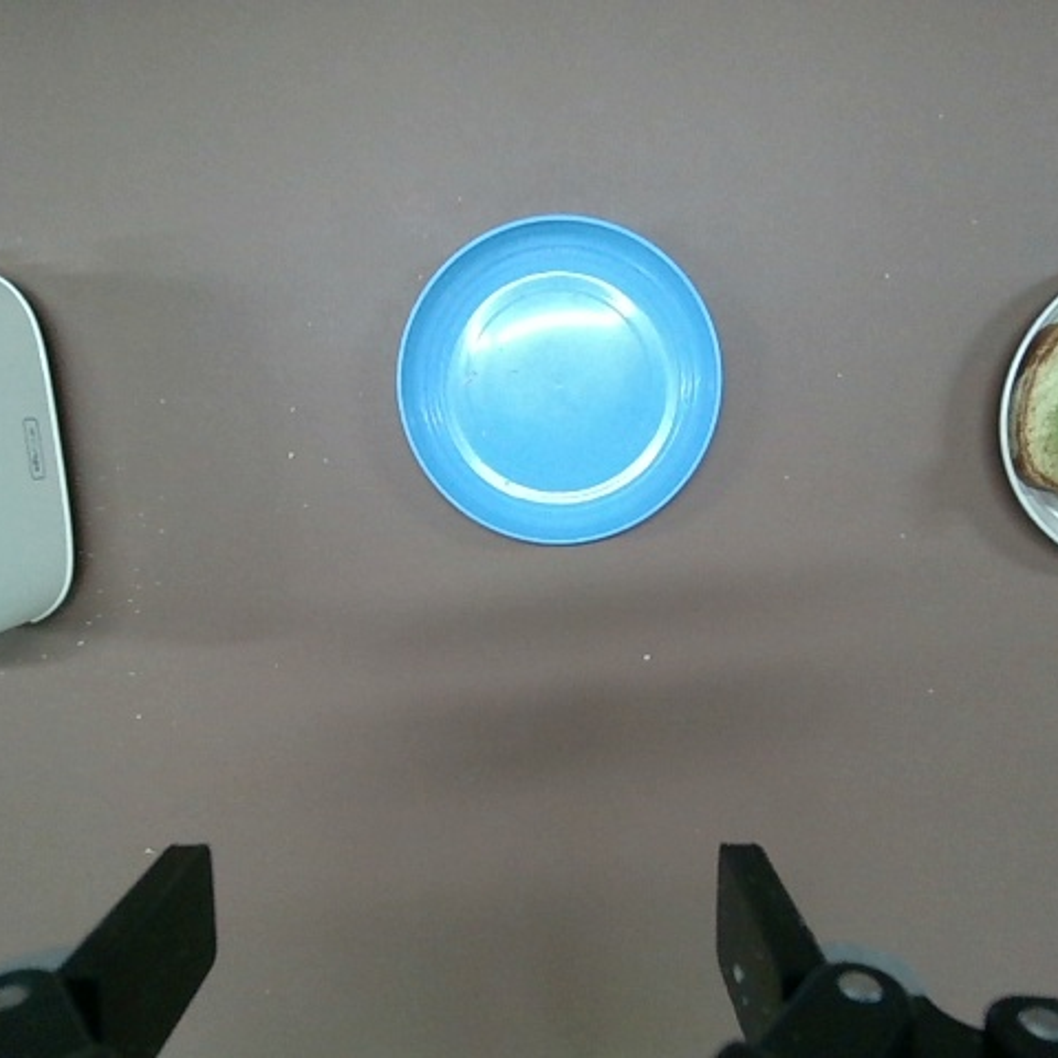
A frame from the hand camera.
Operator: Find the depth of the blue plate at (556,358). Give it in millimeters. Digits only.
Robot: 539
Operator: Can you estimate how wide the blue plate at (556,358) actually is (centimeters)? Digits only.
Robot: 19.9
